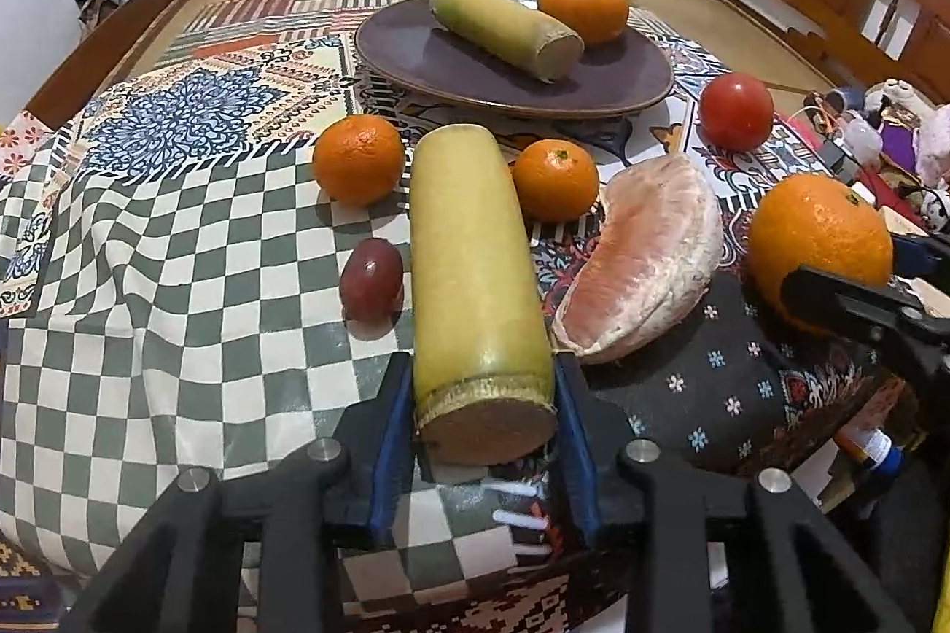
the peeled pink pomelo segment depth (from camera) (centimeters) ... 13.2
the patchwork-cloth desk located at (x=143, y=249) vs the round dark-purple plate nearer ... patchwork-cloth desk
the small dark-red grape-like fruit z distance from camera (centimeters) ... 13.3
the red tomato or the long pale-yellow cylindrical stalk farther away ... red tomato
